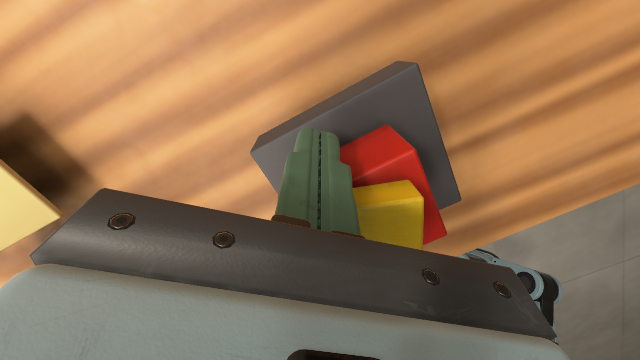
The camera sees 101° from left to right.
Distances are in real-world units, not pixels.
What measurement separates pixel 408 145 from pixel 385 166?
16 mm

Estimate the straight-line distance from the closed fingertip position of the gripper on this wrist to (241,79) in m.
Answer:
0.122

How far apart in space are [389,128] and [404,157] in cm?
3.9

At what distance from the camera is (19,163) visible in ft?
0.828

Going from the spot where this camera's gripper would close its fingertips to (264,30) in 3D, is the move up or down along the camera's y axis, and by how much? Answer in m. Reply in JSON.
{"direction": "up", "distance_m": 0.101}

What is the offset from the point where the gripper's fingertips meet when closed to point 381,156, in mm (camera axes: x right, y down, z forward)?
(34, 8, -15)

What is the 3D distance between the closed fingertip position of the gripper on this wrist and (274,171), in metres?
0.046

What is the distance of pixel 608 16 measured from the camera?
222 millimetres

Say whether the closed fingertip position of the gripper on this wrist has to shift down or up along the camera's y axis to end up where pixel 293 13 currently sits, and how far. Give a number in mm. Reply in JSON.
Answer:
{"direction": "up", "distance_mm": 112}

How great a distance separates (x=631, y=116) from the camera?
0.262 m

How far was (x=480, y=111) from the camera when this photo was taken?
9.94 inches

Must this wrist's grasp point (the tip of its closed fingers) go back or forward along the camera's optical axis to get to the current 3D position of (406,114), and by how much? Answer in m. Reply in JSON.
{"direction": "forward", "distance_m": 0.020}

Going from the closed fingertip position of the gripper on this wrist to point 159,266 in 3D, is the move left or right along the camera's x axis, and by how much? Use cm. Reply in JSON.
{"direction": "left", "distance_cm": 2.8}

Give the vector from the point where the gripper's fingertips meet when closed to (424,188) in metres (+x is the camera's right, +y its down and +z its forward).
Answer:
(0.056, 0.024, -0.015)

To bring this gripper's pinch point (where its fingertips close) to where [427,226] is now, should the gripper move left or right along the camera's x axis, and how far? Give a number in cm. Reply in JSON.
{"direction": "right", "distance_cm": 6.2}

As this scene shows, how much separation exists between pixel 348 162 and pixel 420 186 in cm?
4.0

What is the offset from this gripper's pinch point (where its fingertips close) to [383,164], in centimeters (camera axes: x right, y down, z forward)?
(3.4, 1.2, -2.1)

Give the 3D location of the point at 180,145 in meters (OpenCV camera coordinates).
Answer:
(-0.133, -0.033, 0.252)

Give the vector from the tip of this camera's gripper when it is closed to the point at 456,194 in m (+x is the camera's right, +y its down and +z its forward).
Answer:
(0.105, 0.031, 0.048)

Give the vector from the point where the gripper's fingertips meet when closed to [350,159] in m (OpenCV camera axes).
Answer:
(0.020, 0.008, 0.001)
